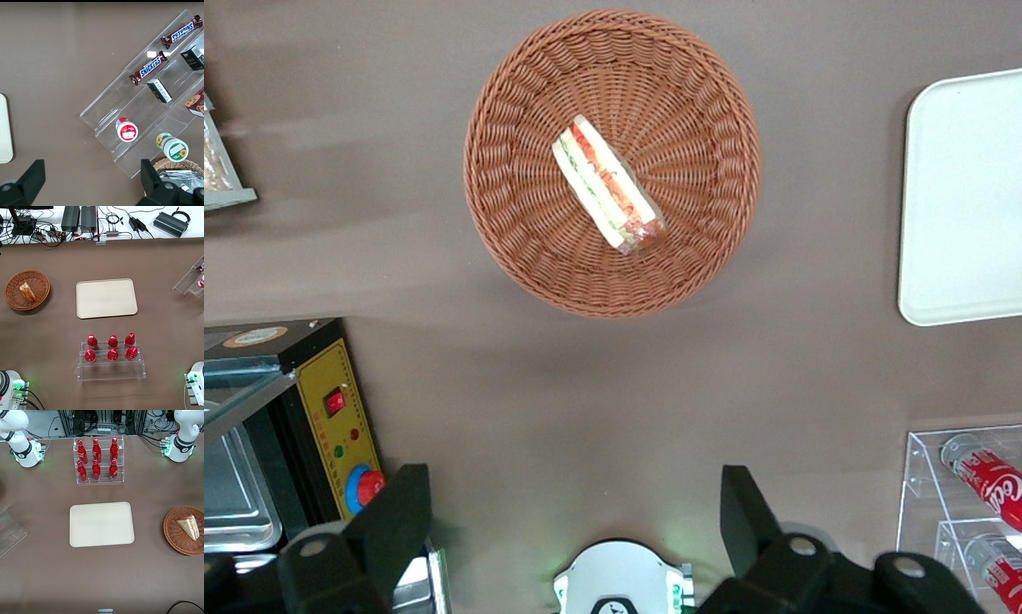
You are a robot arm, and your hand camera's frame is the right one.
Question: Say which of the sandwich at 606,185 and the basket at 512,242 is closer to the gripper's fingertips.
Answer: The sandwich

